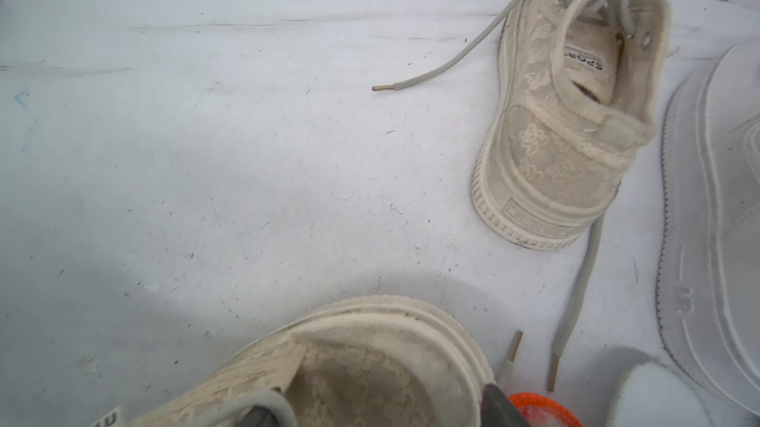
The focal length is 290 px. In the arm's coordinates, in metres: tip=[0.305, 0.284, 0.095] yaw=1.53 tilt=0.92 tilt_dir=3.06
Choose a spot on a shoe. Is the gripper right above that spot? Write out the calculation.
Shoe: at (722, 209)
Spot straight below the gripper: (376, 397)
Error right in the picture ≈ 0.195 m
Error up in the picture ≈ 0.091 m
Picture right, in the arm's axes = (cos(yaw), sin(yaw)) = (cos(1.53), sin(1.53)) = (0.041, 0.999)
Picture up, in the arm's axes = (-sin(yaw), cos(yaw)) = (-0.999, 0.041)
Move = error right * picture right + error up * picture up = 0.195 * (0.041, 0.999) + 0.091 * (-0.999, 0.041) = (-0.083, 0.199) m
New position = tip + move = (0.305, 0.284) + (-0.083, 0.199) = (0.222, 0.483) m
Distance to move = sqrt((-0.083)^2 + 0.199^2) = 0.216 m
Lined up (within 0.02 m)? 0.216 >= 0.02, so no
